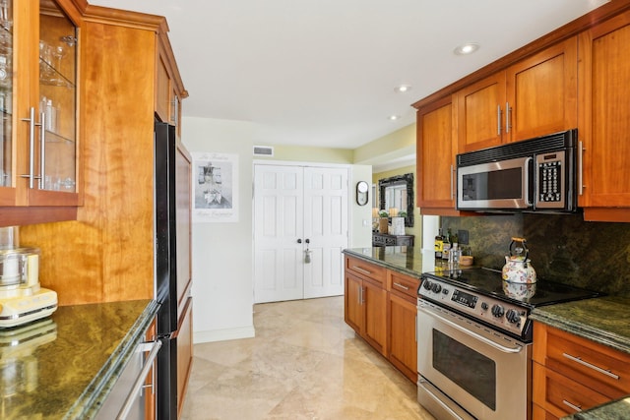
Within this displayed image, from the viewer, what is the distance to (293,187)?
4812 millimetres

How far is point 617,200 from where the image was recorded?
1.50m

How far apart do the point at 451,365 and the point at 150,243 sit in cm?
191

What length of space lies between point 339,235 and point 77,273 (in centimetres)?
383

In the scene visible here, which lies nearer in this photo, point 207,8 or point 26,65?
point 26,65

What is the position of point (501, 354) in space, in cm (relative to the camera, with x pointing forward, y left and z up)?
(168, -97, -75)

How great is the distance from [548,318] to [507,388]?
451mm

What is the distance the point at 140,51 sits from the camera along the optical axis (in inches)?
64.5

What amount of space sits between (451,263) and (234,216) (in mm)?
2185

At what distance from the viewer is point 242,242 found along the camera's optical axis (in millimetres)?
3520

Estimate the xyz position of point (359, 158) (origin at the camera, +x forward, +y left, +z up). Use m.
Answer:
(5.07, -0.70, 0.80)

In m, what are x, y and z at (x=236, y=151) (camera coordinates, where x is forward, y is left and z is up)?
(3.49, 0.84, 0.63)

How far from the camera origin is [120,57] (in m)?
1.61

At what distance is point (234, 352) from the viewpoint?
3.14 meters

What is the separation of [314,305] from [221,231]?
6.09ft

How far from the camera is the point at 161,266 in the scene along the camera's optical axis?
1.67 metres

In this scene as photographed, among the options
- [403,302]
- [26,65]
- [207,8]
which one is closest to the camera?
[26,65]

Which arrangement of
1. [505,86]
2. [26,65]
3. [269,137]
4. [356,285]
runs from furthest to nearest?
[269,137]
[356,285]
[505,86]
[26,65]

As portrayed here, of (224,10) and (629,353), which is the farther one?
(224,10)

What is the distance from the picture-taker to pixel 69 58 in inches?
57.9

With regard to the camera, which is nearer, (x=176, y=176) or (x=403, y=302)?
(x=176, y=176)

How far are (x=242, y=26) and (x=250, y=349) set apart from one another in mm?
2795

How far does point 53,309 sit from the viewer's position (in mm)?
1414
